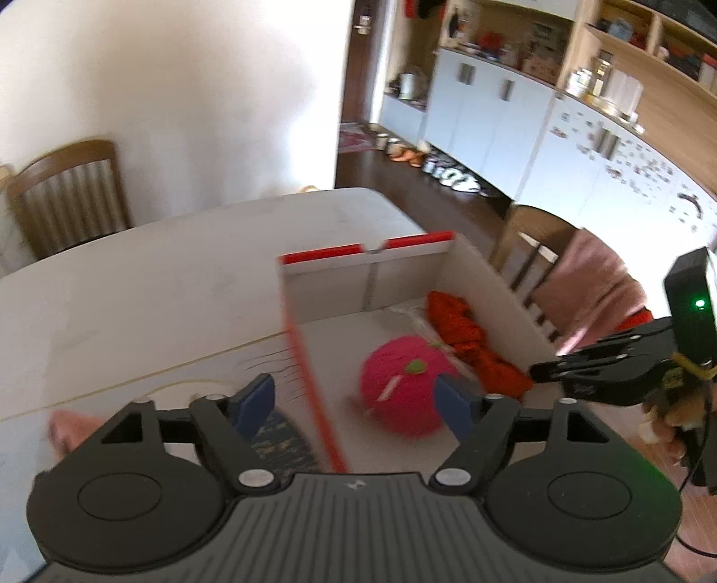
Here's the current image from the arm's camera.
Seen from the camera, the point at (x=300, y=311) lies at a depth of 36.9 cm.
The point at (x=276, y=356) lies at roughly 35.7 cm from the camera.
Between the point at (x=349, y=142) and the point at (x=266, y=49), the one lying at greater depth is the point at (x=349, y=142).
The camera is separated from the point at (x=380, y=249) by 34.4 cm.
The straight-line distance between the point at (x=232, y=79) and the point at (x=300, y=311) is 96.2 cm.
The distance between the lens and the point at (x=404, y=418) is 27.2 cm.
